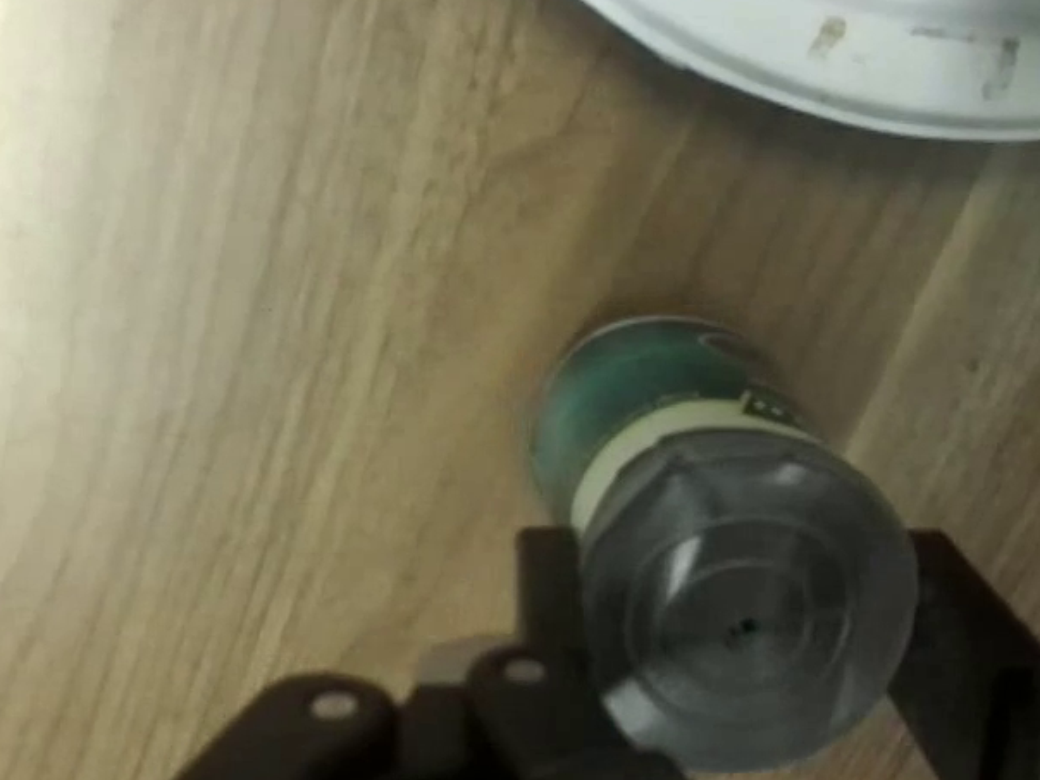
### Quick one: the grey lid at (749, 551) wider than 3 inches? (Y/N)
N

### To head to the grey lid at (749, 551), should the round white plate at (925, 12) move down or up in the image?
down

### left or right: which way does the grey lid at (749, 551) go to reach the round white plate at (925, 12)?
right

